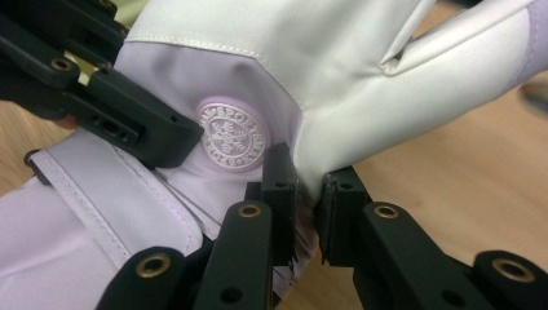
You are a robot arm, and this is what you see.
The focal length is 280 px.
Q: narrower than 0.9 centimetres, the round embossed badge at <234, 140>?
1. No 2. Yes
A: 1.
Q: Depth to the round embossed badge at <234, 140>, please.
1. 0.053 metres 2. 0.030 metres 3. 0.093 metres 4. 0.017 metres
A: 3.
